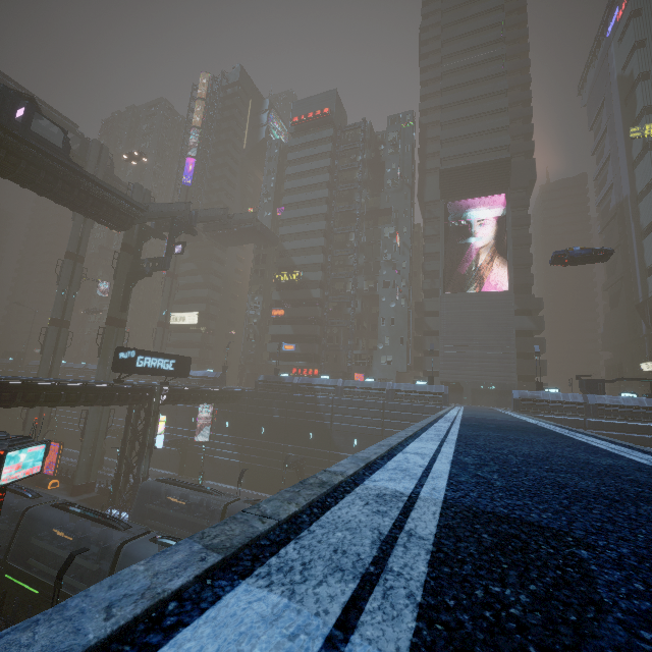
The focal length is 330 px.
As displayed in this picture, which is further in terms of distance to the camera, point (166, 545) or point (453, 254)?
point (453, 254)

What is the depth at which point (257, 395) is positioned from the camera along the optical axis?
42.2m

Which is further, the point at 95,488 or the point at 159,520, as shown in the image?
the point at 95,488

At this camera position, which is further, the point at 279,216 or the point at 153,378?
the point at 279,216

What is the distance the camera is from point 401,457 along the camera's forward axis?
168 inches

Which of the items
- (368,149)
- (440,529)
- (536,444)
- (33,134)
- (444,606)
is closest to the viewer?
(444,606)

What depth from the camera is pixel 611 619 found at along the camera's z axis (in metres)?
1.26

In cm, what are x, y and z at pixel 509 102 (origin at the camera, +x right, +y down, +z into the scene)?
(2908, -3537, 5156)

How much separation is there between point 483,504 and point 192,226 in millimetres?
43865

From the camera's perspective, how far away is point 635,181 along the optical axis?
51594mm

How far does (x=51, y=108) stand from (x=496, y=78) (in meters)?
62.3

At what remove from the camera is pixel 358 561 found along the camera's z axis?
1.56m

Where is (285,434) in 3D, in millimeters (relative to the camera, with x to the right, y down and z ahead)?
(-4914, 13250, 39812)

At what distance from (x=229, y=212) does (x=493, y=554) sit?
78095 mm

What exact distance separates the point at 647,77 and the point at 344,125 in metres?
46.8

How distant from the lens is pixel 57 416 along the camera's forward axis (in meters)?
56.6

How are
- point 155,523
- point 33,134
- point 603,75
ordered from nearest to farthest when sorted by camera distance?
point 155,523, point 33,134, point 603,75

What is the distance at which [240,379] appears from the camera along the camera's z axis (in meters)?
58.8

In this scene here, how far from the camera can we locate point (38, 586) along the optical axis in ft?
55.9

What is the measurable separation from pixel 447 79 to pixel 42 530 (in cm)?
6805

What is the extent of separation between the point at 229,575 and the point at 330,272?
176ft

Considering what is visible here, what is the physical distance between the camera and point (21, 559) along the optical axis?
1881 centimetres

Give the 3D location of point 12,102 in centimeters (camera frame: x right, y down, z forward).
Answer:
(-2372, -1693, 2469)
